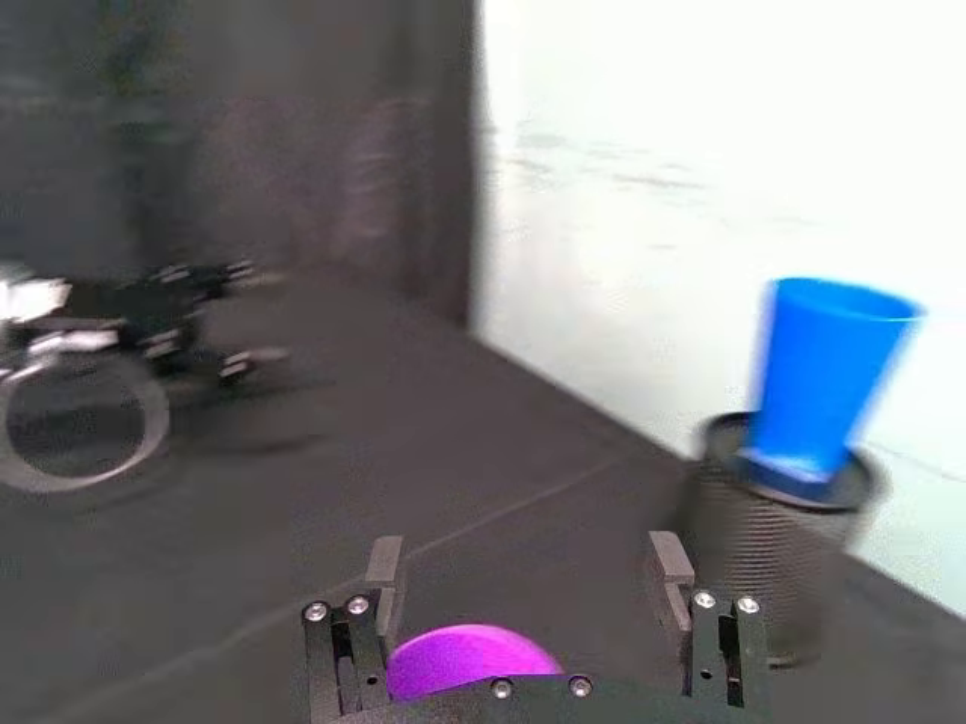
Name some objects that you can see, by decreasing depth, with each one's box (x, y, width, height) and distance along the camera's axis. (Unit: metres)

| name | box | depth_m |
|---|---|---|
| black mesh pen holder | [681, 413, 199, 254] | 0.271 |
| blue plastic cup | [744, 278, 178, 206] | 0.250 |

